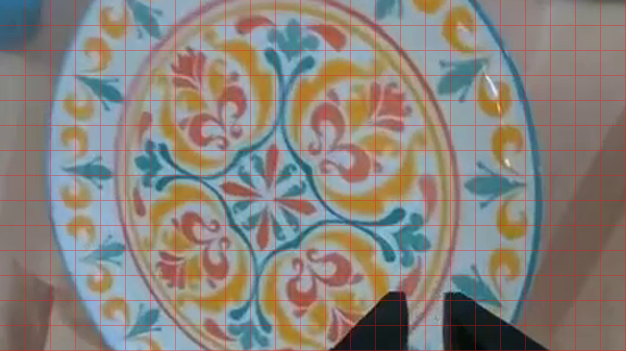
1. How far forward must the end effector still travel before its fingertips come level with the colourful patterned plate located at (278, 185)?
approximately 90mm
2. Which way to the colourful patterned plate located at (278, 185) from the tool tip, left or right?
left
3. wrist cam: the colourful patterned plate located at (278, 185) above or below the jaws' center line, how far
8mm up
